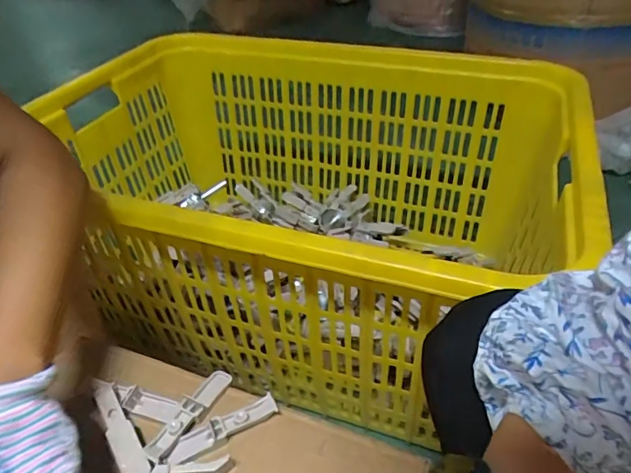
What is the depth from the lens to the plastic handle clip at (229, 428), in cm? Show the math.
Edges: (166, 460), (274, 399)
Real size across the line of sight ≈ 10.5 cm
Size in the image = √((274 − 166)² + (460 − 399)²) = 124 px
Focal length ≈ 480 px
Depth = focal length × real size / size in the image = 480 × 10.5 / 124 = 40.6 cm
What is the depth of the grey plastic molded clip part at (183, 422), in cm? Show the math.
Edges: (225, 372), (148, 458)
Real size across the line of sight ≈ 10.1 cm
Size in the image = √((225 − 148)² + (458 − 372)²) = 115 px
Depth = focal length × real size / size in the image = 480 × 10.1 / 115 = 42.2 cm
